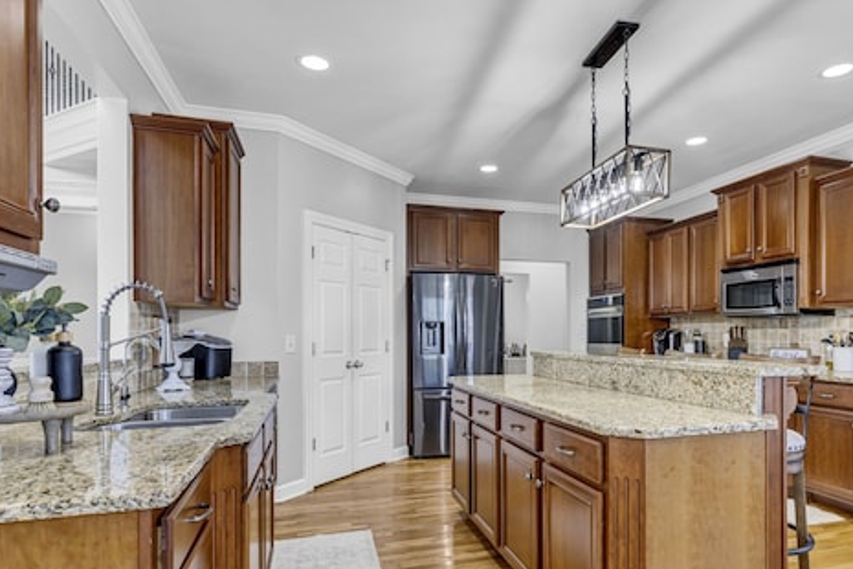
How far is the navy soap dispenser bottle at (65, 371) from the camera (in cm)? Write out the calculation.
Opposite edges: (64, 331), (66, 402)
Real size ≈ 21.8 cm
Apparent size = √((66 − 64)² + (402 − 331)²) = 71 px
Focal length ≈ 550 px
Depth = focal length × real size / apparent size = 550 × 21.8 / 71 = 168.9 cm
